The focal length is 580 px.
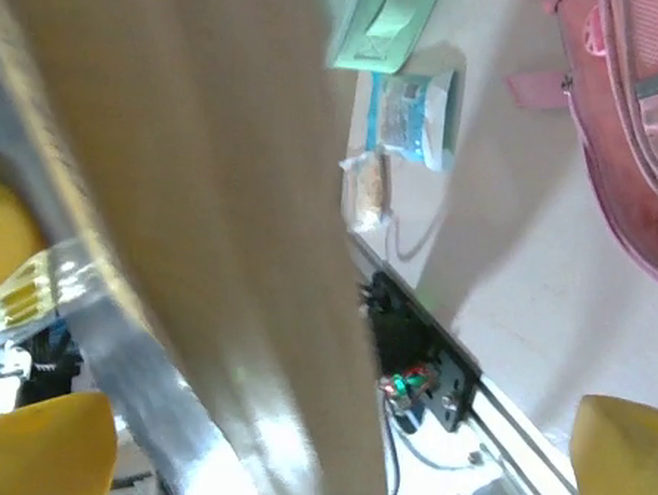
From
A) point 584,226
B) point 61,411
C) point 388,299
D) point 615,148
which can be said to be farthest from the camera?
point 388,299

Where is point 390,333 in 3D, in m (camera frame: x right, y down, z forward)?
(0.060, 0.083, 0.574)

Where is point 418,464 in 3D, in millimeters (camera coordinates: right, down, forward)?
(93, 225, 613)

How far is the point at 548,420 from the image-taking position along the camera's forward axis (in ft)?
1.39

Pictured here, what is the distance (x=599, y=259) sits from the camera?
37.2cm

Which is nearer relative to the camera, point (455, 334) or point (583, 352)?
point (583, 352)

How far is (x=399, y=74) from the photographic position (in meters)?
0.61

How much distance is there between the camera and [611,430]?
0.08 m

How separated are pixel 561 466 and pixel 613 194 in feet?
0.70

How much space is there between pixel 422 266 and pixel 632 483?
20.11 inches

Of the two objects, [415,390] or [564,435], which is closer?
[564,435]

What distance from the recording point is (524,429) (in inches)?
17.72

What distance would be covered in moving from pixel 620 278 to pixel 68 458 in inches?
13.82

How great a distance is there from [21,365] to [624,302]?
0.37 meters

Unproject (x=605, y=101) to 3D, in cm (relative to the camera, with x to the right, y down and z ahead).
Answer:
(15.1, -8.0, 30.9)

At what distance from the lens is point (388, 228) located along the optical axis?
654 millimetres

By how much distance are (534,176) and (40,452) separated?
16.00 inches

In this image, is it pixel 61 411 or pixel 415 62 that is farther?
pixel 415 62

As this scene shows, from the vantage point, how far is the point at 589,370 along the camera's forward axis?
0.39 meters

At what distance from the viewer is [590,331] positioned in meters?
0.38

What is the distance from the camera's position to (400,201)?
0.62m

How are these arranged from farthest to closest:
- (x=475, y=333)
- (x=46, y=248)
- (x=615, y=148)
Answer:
(x=475, y=333) > (x=615, y=148) > (x=46, y=248)

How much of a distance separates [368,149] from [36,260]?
0.56 meters
